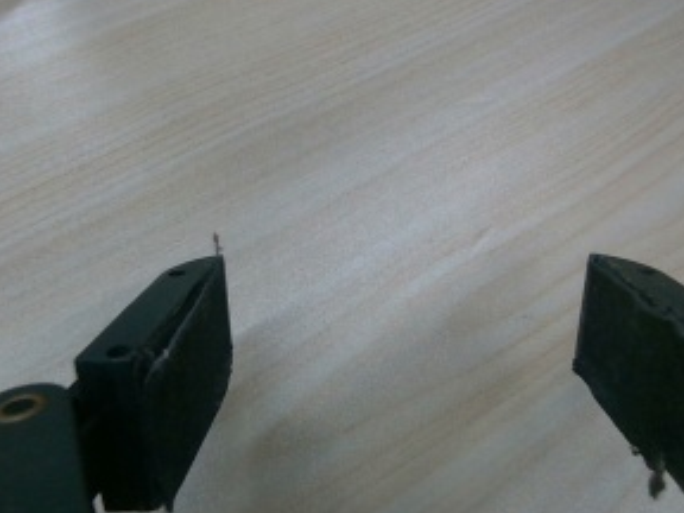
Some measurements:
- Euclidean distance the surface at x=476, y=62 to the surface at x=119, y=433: 14 cm
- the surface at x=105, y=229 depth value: 13 cm
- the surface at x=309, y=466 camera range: 11 cm
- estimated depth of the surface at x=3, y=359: 11 cm
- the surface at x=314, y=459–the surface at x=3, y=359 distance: 7 cm
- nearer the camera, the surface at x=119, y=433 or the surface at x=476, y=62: the surface at x=119, y=433
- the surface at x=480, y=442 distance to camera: 11 cm
